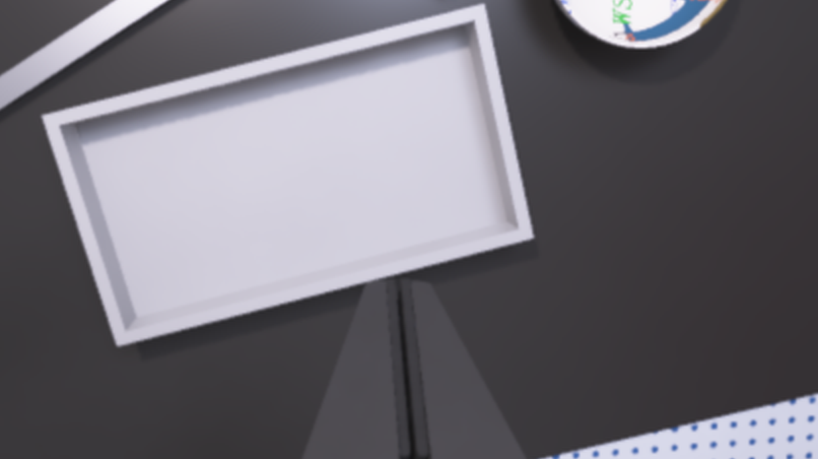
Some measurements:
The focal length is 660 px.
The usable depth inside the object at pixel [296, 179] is 20 millimeters.
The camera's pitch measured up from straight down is 14°.
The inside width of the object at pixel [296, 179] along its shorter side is 99 millimeters.
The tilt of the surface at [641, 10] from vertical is 51°.
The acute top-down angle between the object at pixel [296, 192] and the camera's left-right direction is 13°.
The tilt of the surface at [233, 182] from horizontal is 0°.
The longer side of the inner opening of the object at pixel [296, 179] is 190 millimeters.
